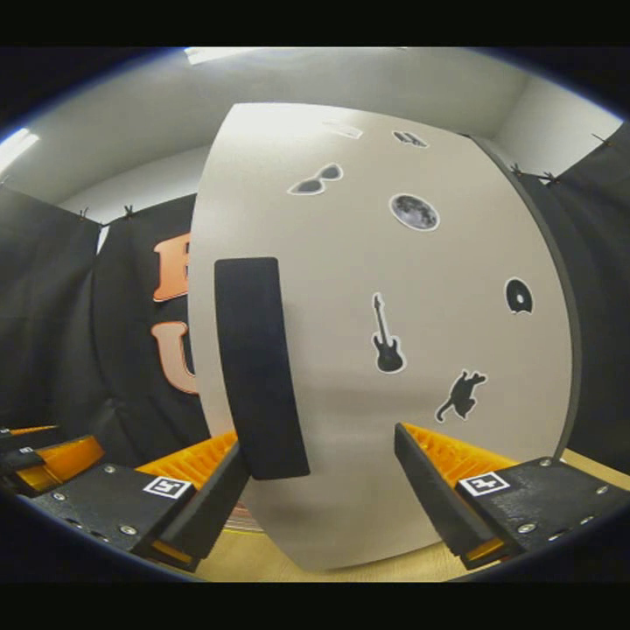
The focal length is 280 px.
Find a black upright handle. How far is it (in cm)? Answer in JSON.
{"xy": [257, 367], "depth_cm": 13.1}
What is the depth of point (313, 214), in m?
0.19
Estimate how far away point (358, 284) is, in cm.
18.7
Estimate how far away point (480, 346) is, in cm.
19.7
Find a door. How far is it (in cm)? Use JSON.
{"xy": [374, 350], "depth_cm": 18.0}
